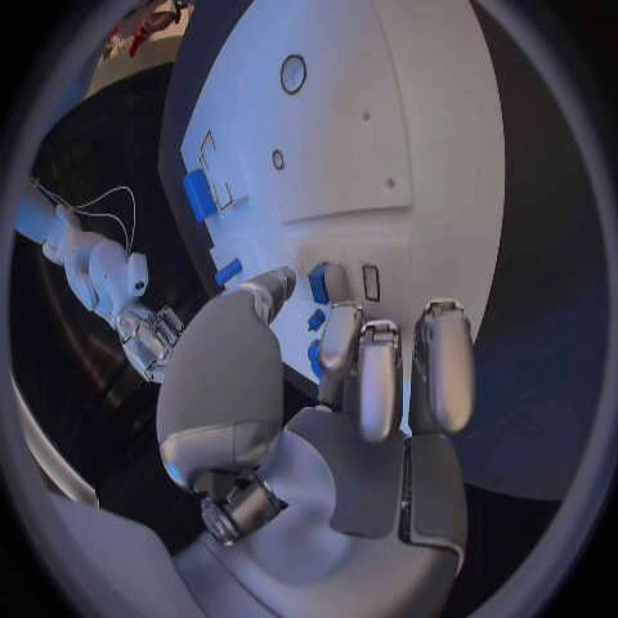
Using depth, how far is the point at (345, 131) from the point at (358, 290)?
8.5 cm

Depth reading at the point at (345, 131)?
7.7 cm

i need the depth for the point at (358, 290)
12.6 cm

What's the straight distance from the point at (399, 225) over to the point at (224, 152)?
16.4 cm

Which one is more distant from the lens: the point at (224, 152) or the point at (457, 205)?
the point at (224, 152)

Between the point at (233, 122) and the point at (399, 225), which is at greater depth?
the point at (233, 122)

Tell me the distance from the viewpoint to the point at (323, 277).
12.5 cm

